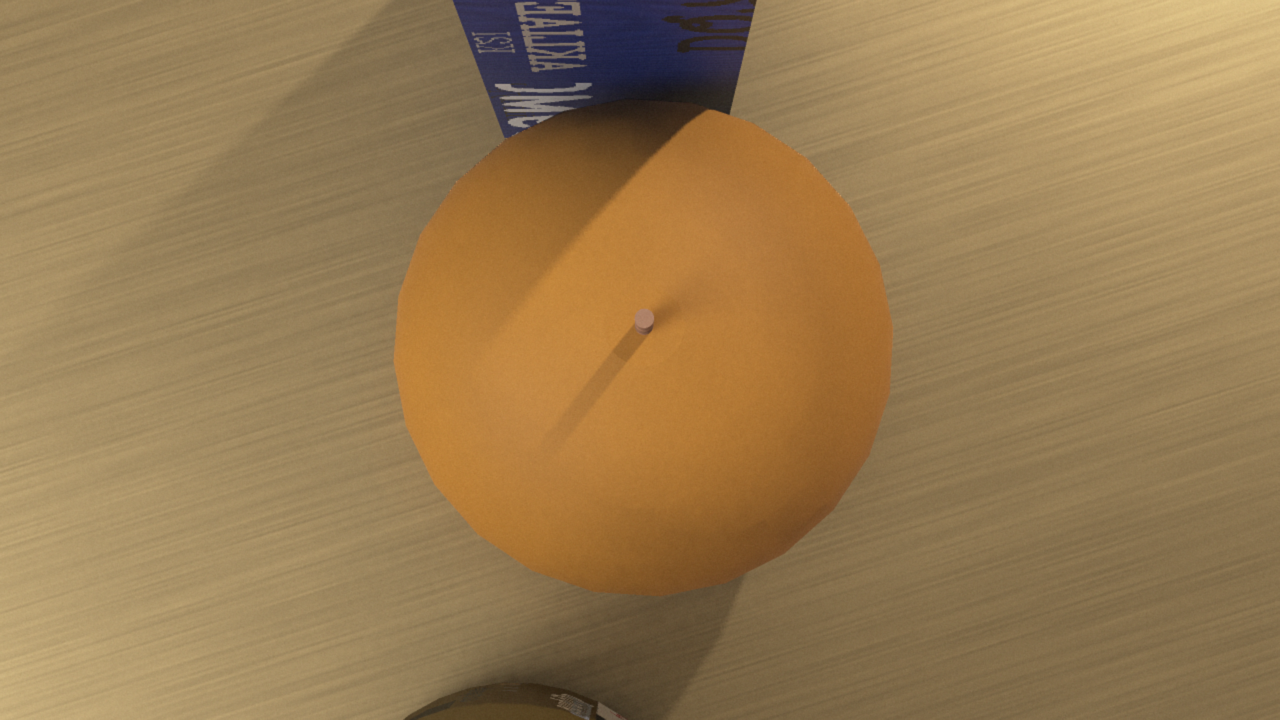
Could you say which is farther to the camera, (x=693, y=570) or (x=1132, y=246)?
(x=1132, y=246)

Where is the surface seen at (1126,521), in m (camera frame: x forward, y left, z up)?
(0.311, -0.084, -0.028)

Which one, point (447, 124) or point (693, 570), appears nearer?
point (693, 570)

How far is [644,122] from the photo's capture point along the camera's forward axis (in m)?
0.258

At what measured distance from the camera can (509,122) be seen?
302mm

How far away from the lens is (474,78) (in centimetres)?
31.7

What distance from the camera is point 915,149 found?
316 mm

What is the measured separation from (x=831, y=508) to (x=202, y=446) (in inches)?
4.45

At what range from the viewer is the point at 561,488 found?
24.8cm

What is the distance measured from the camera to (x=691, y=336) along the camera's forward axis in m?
0.243

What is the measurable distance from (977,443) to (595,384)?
3.73 inches

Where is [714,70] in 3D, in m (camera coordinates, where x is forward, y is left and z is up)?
(0.266, -0.011, 0.043)

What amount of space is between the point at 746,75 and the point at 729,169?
0.069 m

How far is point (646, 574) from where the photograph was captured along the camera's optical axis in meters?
0.259

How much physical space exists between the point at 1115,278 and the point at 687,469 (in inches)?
4.20

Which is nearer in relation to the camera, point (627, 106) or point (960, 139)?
point (627, 106)

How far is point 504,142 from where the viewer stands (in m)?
0.270

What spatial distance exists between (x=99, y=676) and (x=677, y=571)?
4.43 inches

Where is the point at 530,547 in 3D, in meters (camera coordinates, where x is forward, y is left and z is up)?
(0.260, 0.016, -0.027)

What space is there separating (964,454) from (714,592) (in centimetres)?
4.9

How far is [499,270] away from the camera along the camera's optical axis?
0.816 ft
